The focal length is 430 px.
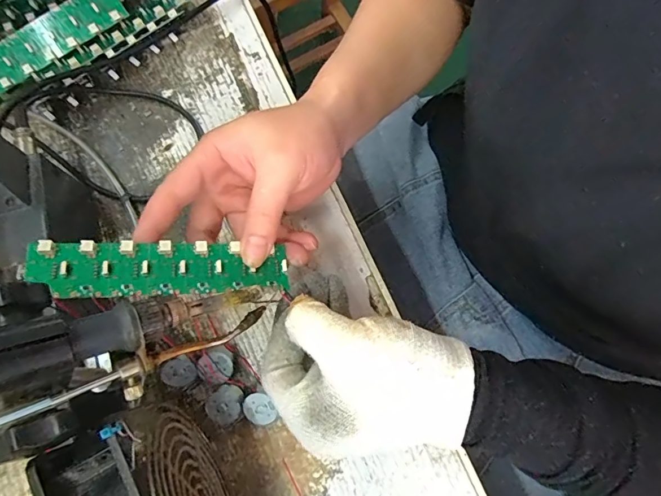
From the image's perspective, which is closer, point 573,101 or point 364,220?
point 573,101

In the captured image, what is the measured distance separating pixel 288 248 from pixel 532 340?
0.28 meters

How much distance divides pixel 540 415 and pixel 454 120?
0.31 metres

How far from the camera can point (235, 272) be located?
25.1 cm

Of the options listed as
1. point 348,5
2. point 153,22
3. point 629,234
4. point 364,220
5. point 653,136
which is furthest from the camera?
point 348,5

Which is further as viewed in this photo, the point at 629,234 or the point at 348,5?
the point at 348,5

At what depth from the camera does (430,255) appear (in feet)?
1.40

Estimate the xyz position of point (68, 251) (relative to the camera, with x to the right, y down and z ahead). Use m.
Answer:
(-0.140, 0.002, 0.226)

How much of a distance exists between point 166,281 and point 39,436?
0.299 feet

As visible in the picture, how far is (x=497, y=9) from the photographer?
311mm

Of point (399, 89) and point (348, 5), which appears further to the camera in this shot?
point (348, 5)

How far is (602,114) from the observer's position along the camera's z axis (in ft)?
0.90

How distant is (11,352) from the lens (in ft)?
0.53

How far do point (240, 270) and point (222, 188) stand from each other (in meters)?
0.06

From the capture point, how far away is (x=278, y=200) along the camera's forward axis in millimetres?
248

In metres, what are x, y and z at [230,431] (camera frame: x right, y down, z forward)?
(-0.070, 0.128, 0.300)

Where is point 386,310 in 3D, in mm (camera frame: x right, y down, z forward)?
(41, 46, 320)

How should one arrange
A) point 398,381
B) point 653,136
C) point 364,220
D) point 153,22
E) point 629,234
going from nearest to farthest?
point 398,381 < point 653,136 < point 629,234 < point 153,22 < point 364,220

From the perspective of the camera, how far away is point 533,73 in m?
0.30

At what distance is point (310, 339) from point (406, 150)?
0.30 m

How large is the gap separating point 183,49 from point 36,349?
291 mm

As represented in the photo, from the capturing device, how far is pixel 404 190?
44.2 cm

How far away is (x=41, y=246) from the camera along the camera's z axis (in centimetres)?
22.0
